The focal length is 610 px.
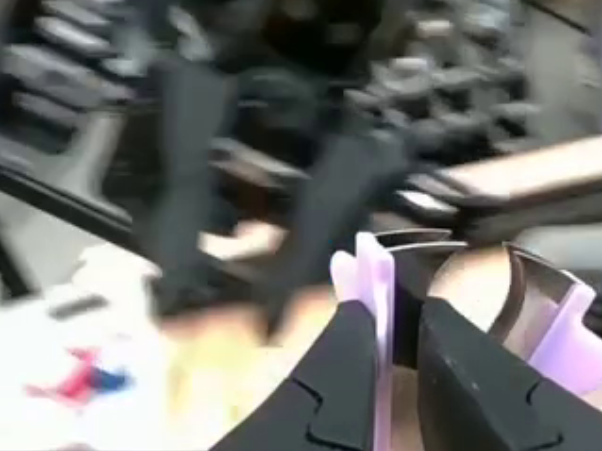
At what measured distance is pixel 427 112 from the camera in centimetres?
224.3

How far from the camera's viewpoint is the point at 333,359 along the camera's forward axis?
0.080 metres

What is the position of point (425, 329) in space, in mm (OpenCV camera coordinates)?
(19, 16, 91)

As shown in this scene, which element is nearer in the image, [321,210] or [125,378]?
[321,210]

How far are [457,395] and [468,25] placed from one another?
2.201 meters

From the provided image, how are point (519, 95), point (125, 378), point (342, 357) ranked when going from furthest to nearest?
1. point (519, 95)
2. point (125, 378)
3. point (342, 357)

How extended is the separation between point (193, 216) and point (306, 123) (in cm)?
5.7

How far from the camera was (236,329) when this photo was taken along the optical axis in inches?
23.78

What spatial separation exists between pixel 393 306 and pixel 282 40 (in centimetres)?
13.7

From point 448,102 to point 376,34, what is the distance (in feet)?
6.907

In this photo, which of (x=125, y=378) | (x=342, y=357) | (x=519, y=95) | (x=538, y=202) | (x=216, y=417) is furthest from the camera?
(x=519, y=95)

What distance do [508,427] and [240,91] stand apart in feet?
0.553

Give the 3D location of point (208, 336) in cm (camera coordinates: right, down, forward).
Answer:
(-9.0, 10.9, 60.4)

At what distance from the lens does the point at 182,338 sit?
0.613 metres

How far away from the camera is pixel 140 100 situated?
0.682ft

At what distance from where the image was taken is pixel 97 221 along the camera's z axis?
59.0cm

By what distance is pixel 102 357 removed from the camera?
574 millimetres

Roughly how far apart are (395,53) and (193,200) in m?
0.090

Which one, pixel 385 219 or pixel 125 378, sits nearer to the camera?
pixel 385 219

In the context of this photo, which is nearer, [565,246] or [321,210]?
[321,210]

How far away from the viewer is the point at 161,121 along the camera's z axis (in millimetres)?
202

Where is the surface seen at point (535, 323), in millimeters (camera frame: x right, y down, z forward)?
(47, 20, 121)

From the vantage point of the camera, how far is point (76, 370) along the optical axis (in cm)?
56.4
